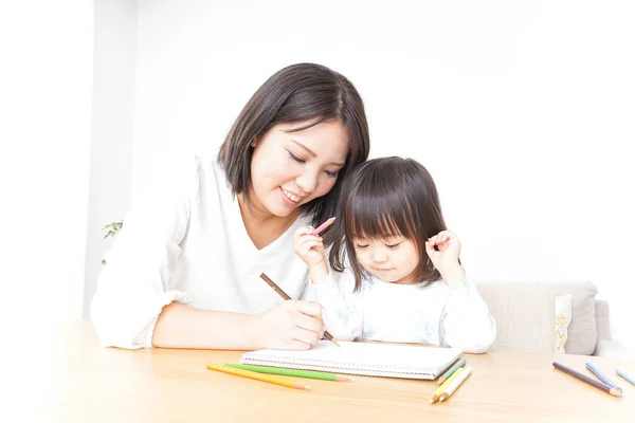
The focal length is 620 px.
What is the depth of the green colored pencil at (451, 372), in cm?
79.4
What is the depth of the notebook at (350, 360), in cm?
80.6
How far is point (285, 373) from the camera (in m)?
0.741
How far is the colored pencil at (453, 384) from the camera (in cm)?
70.8
